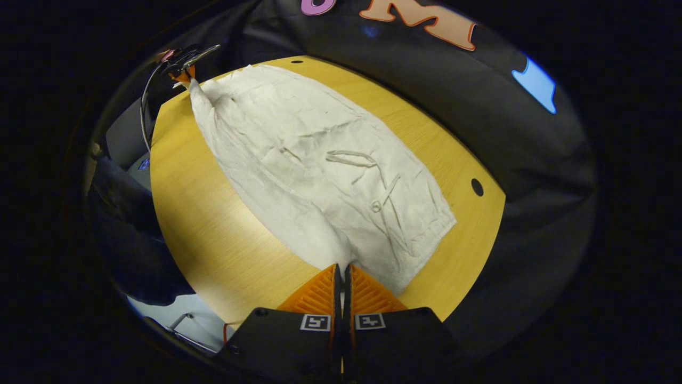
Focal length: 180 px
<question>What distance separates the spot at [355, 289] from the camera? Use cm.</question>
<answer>9.9</answer>
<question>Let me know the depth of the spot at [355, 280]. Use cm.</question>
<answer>11.3</answer>
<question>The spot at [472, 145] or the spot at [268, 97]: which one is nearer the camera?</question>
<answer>spot at [268, 97]</answer>
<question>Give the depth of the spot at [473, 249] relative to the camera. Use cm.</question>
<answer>27.6</answer>
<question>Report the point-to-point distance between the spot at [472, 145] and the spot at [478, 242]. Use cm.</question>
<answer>33.3</answer>
